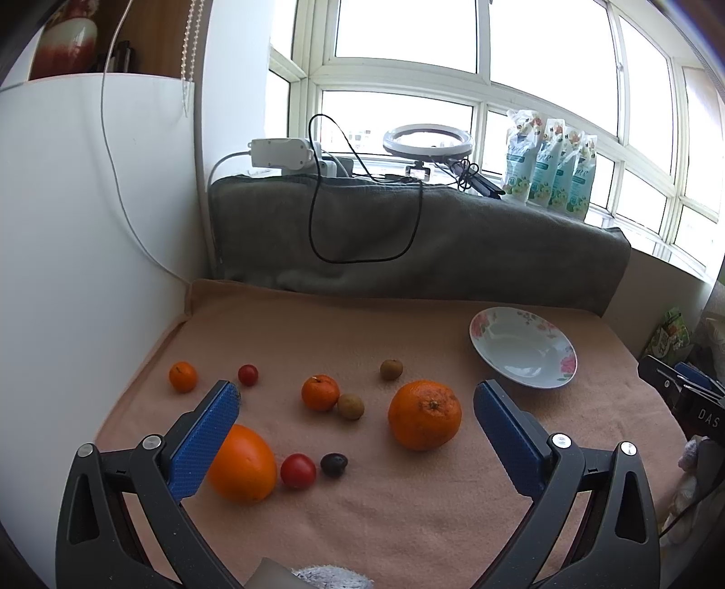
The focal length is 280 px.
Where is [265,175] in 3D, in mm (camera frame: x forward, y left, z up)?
(426, 158, 216)

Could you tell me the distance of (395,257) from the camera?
1.264 ft

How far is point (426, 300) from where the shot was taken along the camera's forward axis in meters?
0.451

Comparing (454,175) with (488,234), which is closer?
(488,234)

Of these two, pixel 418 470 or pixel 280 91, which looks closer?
pixel 418 470

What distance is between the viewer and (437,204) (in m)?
0.381

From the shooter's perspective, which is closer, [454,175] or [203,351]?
[203,351]

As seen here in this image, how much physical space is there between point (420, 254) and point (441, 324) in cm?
11.2

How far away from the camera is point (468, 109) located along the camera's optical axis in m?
0.907

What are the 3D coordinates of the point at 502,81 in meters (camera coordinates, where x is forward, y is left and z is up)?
(0.791, -0.618, 0.940)

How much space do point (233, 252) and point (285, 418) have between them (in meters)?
0.300

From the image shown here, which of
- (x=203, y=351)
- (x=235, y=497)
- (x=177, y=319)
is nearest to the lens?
(x=235, y=497)

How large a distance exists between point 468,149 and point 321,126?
2.277 feet

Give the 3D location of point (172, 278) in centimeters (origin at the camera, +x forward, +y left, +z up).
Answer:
(35.8, 28.4, 3.5)

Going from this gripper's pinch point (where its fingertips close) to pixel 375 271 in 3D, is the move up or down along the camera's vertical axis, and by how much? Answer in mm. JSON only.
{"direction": "up", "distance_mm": 81}

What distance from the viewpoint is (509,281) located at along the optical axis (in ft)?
1.416

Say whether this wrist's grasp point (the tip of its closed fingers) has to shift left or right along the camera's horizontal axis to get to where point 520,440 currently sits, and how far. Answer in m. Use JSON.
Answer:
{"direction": "right", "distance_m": 0.050}

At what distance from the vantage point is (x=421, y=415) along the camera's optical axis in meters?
0.230

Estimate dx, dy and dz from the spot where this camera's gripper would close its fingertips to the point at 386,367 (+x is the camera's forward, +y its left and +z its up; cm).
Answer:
(19.2, -3.4, -4.4)

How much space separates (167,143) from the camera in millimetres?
278

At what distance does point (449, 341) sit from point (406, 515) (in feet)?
0.844

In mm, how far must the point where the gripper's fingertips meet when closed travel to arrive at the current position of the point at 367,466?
155

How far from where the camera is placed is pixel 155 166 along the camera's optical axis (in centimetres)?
26.9

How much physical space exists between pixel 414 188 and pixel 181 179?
14.22 inches

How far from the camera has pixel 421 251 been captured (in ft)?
1.322

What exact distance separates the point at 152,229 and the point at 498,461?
0.502m

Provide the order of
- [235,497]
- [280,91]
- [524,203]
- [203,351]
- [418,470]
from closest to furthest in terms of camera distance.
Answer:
[235,497], [418,470], [203,351], [524,203], [280,91]
